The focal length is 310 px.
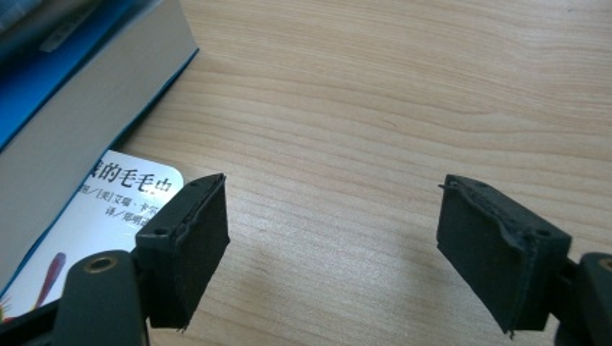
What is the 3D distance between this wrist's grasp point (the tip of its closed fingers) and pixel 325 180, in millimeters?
21

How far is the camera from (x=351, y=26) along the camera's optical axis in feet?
0.576

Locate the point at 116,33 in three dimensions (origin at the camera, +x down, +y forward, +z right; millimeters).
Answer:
(-57, 126, -76)

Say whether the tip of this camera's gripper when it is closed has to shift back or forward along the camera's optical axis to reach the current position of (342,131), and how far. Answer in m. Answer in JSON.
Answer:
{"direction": "forward", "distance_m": 0.031}

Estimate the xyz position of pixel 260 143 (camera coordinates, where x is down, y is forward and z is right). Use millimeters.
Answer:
(-14, 145, -20)

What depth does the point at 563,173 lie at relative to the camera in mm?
126

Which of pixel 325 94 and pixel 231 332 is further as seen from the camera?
pixel 325 94

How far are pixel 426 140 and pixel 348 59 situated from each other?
0.060 meters

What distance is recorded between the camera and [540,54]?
155mm

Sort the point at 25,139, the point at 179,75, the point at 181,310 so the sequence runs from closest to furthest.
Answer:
the point at 181,310 → the point at 25,139 → the point at 179,75

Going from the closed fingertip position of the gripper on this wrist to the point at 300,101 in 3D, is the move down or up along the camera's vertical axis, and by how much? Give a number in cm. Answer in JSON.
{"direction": "up", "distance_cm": 4.4}

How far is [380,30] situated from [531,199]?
113 millimetres

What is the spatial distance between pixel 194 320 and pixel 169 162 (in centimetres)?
7.0

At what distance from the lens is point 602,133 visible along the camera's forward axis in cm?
13.2

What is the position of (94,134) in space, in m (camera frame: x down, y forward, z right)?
(-0.016, 0.128, -0.087)

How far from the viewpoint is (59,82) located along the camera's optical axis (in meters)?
0.109

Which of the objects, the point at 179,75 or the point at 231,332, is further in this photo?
the point at 179,75

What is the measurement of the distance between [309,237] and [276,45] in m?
0.110

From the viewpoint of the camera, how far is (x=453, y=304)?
10.7 centimetres

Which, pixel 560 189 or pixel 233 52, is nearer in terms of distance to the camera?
pixel 560 189

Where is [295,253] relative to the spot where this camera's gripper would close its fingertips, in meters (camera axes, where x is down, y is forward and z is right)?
(0.022, 0.008, -0.013)

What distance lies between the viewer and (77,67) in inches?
4.51

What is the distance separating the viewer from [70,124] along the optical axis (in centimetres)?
11.7

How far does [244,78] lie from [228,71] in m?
0.011

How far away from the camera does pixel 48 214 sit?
0.388 feet

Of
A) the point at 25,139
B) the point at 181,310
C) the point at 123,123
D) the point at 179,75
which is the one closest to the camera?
the point at 181,310

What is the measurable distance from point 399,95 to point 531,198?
70mm
